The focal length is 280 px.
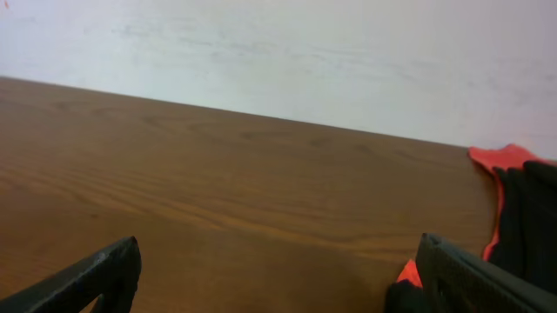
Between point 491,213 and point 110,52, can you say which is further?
point 110,52

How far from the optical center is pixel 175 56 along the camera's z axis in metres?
0.59

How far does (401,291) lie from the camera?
0.806 ft

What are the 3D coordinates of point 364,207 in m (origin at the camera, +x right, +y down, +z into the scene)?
(0.123, 0.073, 0.394)

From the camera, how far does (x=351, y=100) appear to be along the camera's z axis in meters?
0.57

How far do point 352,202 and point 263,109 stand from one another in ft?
0.99

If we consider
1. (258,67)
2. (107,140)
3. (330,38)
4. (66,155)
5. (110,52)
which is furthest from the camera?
(110,52)

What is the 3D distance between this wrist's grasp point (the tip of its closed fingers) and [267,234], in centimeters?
24.4

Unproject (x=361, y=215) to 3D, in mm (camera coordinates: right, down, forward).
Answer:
(115, 81, 378)

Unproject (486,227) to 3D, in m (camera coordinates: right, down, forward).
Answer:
(0.287, 0.098, 0.380)

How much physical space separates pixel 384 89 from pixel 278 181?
0.956 ft

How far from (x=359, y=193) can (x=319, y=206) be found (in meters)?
0.07

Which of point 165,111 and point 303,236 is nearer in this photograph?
point 303,236

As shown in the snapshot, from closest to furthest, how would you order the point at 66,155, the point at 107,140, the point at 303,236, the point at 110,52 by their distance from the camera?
the point at 303,236, the point at 66,155, the point at 107,140, the point at 110,52

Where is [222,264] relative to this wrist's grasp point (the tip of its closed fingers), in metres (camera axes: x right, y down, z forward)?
(-0.055, 0.078, 0.195)

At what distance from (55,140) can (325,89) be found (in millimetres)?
488

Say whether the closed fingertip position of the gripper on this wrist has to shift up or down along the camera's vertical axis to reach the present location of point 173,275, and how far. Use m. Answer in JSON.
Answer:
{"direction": "down", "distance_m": 0.082}

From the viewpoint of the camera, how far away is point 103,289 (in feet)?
0.25

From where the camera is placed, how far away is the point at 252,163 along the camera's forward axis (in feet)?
1.52

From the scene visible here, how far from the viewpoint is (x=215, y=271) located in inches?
11.10

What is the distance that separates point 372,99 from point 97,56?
23.73 inches

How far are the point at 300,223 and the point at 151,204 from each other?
18.8 cm

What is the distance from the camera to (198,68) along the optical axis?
1.941 ft

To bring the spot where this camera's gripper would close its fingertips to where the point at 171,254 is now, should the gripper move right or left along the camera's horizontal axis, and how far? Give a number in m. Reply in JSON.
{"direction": "left", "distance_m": 0.109}

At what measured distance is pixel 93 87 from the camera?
665 millimetres

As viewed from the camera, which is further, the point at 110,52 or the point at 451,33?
the point at 110,52

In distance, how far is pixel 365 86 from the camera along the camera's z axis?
54.9 centimetres
